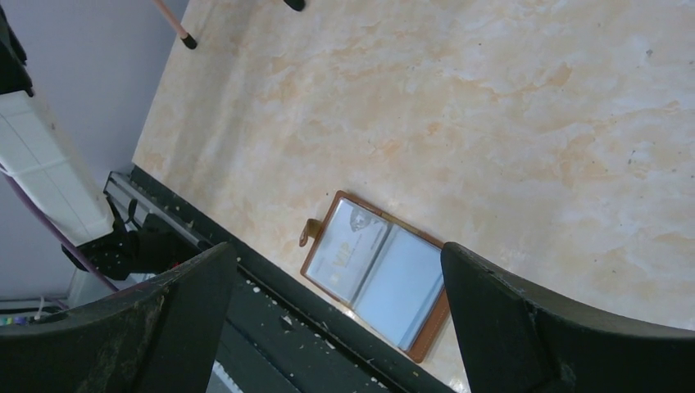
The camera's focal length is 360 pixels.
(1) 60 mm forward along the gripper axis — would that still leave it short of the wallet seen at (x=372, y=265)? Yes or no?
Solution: Yes.
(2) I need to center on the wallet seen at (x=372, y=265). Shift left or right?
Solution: Right.
